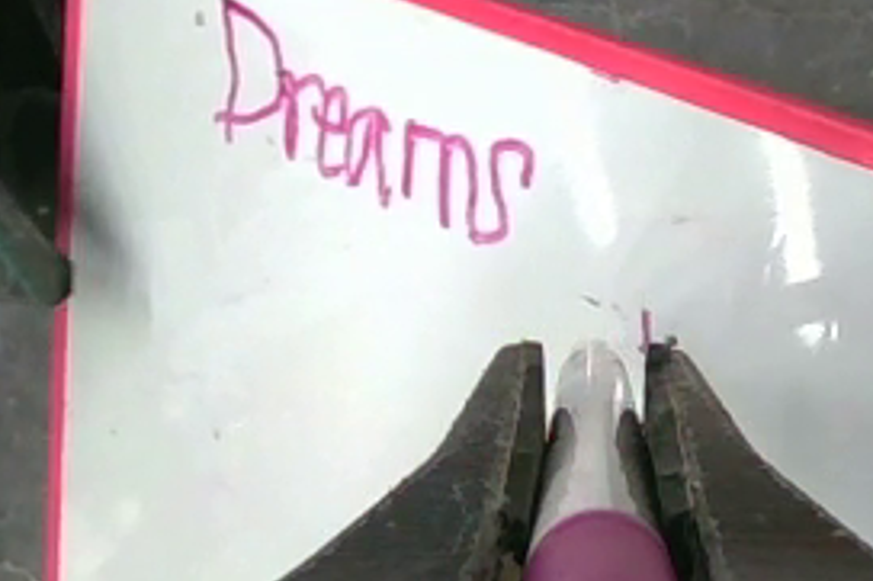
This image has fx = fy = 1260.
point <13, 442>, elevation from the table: 0.0 centimetres.
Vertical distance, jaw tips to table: 21.8 centimetres.
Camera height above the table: 34.5 centimetres.
